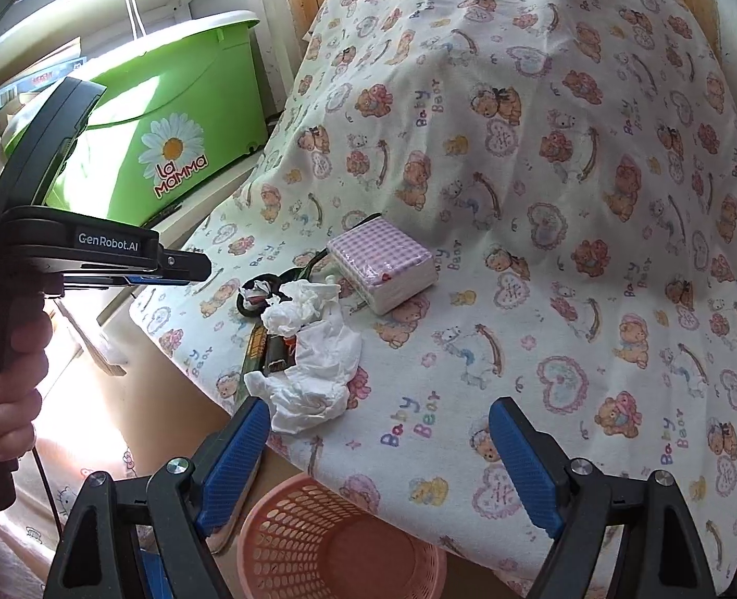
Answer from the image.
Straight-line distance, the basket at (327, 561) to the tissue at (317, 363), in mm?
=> approx. 480 millimeters
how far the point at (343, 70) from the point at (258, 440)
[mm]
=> approx. 352 millimeters
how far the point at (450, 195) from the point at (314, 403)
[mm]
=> approx. 179 millimeters
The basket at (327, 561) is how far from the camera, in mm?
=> approx. 412 millimeters
